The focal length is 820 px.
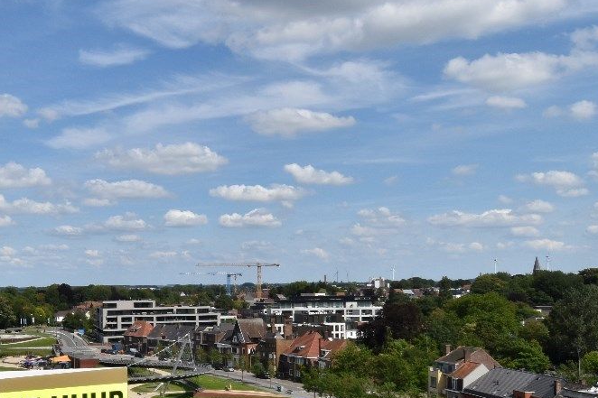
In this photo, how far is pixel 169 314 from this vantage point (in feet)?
249

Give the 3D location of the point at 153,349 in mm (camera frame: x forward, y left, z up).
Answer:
(60695, 11125, -11536)

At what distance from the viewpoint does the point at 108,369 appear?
285 inches

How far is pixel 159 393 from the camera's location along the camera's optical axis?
1608 inches

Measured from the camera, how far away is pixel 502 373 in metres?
33.4

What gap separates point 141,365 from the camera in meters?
48.4

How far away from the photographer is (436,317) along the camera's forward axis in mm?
50744

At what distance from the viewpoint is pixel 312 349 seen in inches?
1926

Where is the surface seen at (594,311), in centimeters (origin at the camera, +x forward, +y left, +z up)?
(4514, -1509, -605)

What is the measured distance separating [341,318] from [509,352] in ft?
96.6

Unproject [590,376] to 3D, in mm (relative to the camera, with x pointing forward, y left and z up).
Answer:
(37176, -12355, -7814)

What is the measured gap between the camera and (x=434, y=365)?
36.6m

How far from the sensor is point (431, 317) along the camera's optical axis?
51.2m
